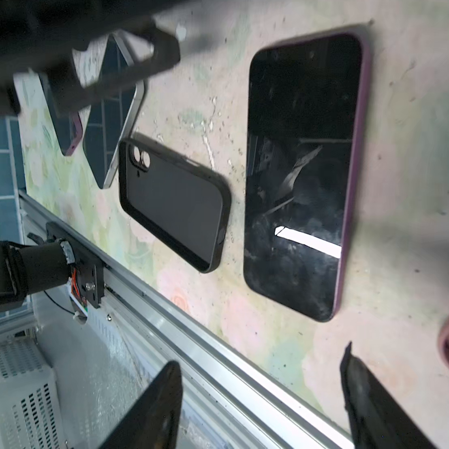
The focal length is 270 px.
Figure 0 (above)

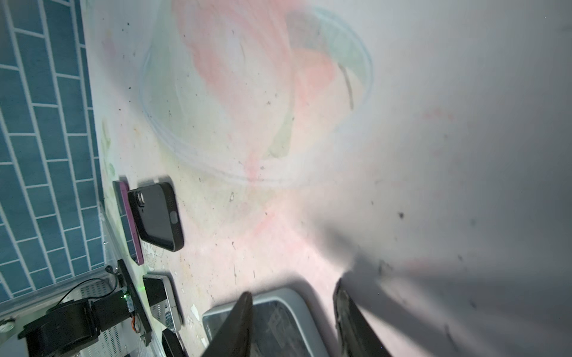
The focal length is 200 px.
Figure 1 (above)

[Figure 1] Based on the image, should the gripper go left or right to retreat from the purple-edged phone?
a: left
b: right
b: right

